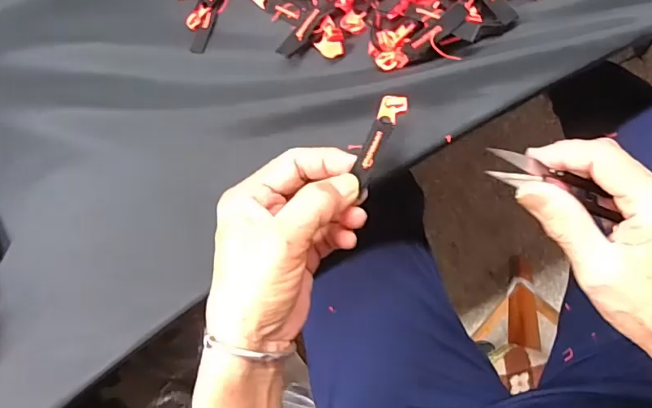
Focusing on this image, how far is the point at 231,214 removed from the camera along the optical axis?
277mm

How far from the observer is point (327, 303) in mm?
415

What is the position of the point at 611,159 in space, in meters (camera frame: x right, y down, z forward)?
(0.137, -0.026, 0.215)

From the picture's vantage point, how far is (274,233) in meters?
0.25

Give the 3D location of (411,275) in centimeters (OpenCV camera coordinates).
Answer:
(7.2, 6.0, 41.5)

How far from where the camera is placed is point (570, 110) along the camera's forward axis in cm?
59.9

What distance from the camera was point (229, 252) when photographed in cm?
26.7

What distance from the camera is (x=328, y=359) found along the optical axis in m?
0.41

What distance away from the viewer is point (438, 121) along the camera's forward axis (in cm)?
30.0

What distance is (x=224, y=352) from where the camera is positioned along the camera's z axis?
9.99 inches

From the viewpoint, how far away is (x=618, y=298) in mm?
215

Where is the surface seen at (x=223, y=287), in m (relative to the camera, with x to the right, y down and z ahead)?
(-0.055, 0.043, 0.262)
